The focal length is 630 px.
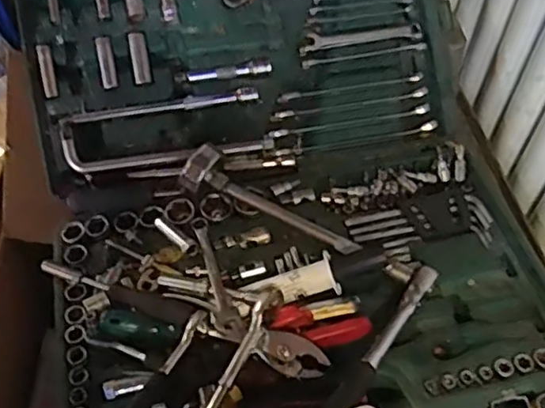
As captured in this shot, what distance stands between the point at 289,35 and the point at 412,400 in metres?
0.495

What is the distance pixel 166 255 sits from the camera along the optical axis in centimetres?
71.8

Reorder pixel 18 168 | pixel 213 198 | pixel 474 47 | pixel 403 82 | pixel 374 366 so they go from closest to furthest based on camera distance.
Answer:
pixel 374 366 → pixel 213 198 → pixel 403 82 → pixel 474 47 → pixel 18 168

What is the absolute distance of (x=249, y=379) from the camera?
2.014 ft

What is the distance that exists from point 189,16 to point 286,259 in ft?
1.117

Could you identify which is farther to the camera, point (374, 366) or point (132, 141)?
point (132, 141)

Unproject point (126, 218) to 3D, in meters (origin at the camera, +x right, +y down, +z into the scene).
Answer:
(-0.177, 0.018, 0.758)

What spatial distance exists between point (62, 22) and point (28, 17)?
0.133 ft

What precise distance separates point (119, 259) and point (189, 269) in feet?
0.289

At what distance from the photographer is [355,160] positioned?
809mm

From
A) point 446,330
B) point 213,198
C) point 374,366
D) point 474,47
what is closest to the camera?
point 374,366

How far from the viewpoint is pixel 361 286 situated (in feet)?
2.283

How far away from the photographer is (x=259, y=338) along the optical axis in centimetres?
62.6

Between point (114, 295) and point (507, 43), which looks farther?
point (507, 43)

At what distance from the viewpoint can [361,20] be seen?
0.854 metres

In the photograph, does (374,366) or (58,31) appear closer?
(374,366)

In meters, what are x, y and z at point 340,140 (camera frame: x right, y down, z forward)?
(0.091, -0.085, 0.847)

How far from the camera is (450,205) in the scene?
77.0 cm

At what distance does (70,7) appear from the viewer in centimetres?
79.7

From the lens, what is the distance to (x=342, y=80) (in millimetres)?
850

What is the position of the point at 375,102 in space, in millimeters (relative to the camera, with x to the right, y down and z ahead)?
(139, -137, 855)

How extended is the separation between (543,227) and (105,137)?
0.580 meters

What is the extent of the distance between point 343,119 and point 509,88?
238 millimetres
